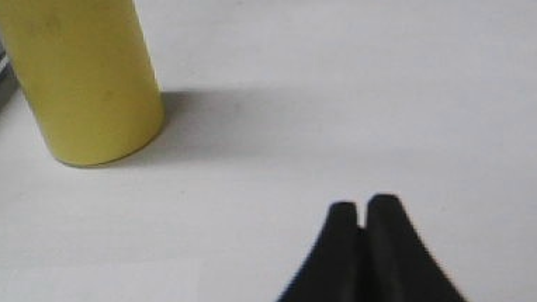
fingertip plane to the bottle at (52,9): 7 inches.
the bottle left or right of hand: Left.
